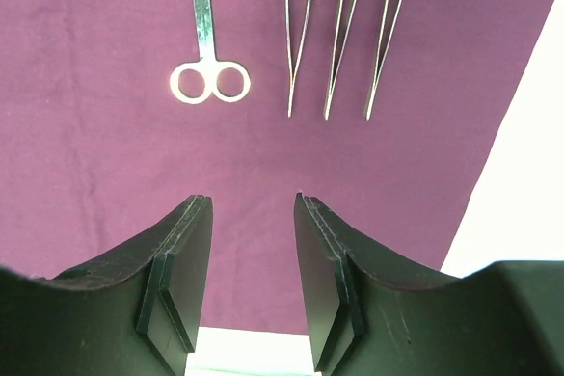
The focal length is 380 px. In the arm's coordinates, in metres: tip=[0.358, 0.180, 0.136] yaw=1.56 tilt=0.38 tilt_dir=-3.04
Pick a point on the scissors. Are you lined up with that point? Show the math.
Scissors: at (209, 67)
Going straight down, the gripper lands at: (257, 92)
Offset right in the picture ~ -0.032 m
Offset up in the picture ~ 0.017 m
Picture right, in the arm's axes = (cos(yaw), sin(yaw)) = (cos(1.56), sin(1.56)) = (0.011, 1.000)
Picture up, in the arm's axes = (-sin(yaw), cos(yaw)) = (-1.000, 0.011)
Move = offset right * picture right + offset up * picture up = -0.032 * (0.011, 1.000) + 0.017 * (-1.000, 0.011) = (-0.017, -0.032) m
Target = tip + move = (0.358, 0.180) + (-0.017, -0.032) = (0.341, 0.148) m
Length of the move = sqrt((-0.017)**2 + (-0.032)**2) = 0.036 m
Lined up (within 0.02 m)? 0.036 >= 0.02, so no
